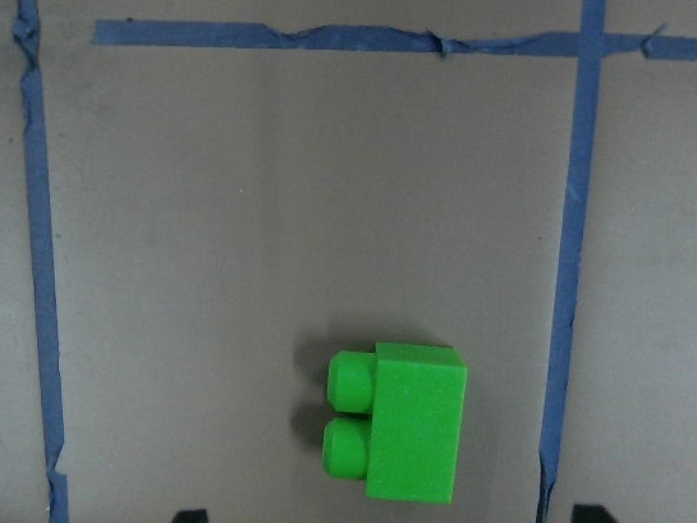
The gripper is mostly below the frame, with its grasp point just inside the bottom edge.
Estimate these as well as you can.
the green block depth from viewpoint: 25.0 cm.
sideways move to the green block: Right by 1.2 cm.
